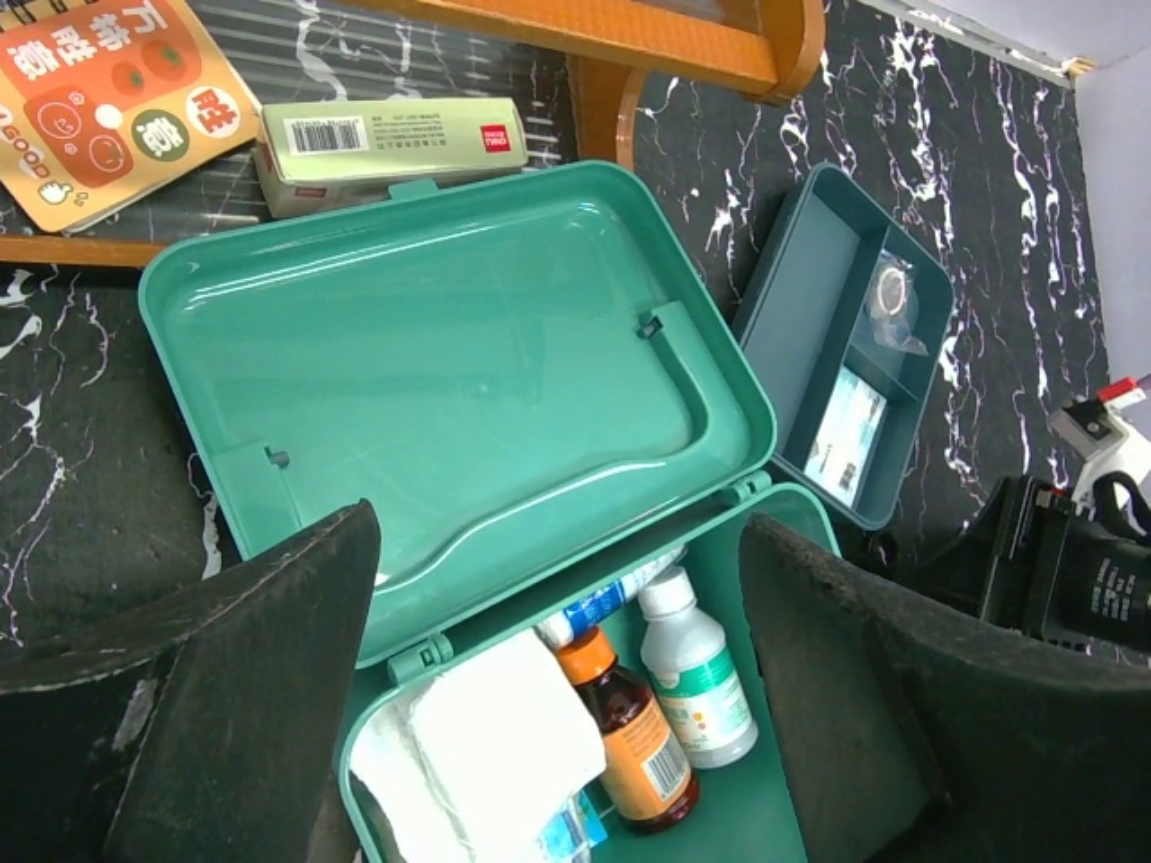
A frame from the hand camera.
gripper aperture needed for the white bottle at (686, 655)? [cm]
~4 cm

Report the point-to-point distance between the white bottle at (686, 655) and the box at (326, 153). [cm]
~29 cm

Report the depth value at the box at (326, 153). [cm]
~29 cm

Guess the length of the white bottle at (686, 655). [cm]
~10 cm

